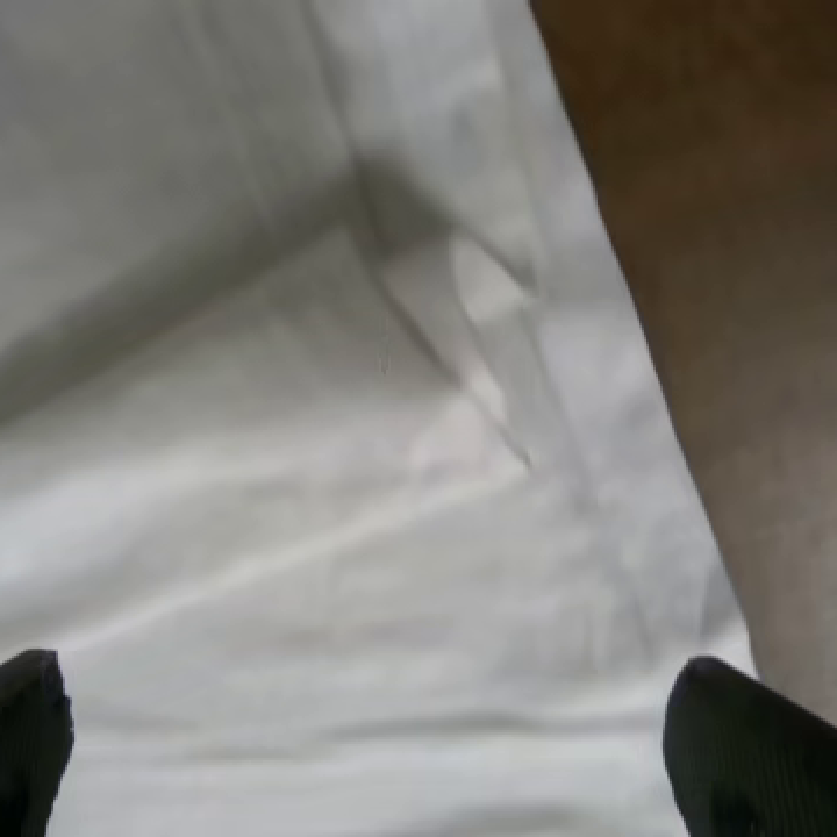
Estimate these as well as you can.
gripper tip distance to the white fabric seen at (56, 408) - 106 mm
